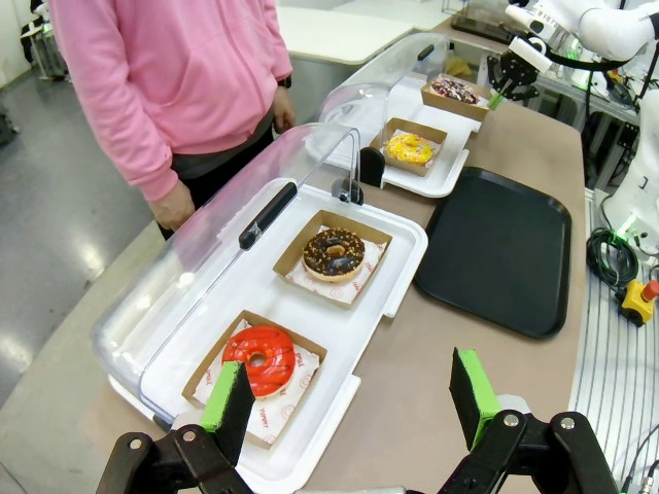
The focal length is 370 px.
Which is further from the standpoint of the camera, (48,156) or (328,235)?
(48,156)

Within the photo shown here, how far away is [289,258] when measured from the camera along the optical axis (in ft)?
1.817

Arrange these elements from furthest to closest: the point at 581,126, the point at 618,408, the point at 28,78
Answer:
1. the point at 28,78
2. the point at 581,126
3. the point at 618,408

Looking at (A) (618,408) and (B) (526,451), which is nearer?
(B) (526,451)

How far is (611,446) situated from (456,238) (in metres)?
0.508

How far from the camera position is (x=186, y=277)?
12.90 inches

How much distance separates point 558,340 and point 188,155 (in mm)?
729

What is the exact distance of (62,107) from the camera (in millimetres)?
2806

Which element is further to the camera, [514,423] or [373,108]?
[373,108]

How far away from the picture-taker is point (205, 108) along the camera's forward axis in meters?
0.606

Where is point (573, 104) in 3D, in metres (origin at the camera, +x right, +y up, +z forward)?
(1.234, 0.750, 1.502)

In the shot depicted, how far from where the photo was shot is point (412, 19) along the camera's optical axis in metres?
1.493

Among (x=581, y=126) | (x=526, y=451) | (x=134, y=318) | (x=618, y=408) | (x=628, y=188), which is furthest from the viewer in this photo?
(x=581, y=126)

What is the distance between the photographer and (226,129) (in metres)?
0.657

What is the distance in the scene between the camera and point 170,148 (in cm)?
62.6

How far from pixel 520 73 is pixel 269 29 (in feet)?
1.686

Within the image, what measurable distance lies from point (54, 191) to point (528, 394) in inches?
104.44

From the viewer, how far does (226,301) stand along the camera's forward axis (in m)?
0.531

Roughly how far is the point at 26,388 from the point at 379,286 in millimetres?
1624

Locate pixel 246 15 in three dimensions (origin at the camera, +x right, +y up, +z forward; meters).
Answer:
(-0.157, 0.450, 0.599)

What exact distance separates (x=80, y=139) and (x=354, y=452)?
2.983 metres

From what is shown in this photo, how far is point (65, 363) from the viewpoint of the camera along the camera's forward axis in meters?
1.259

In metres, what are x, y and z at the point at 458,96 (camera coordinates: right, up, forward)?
(0.243, 0.294, 0.631)
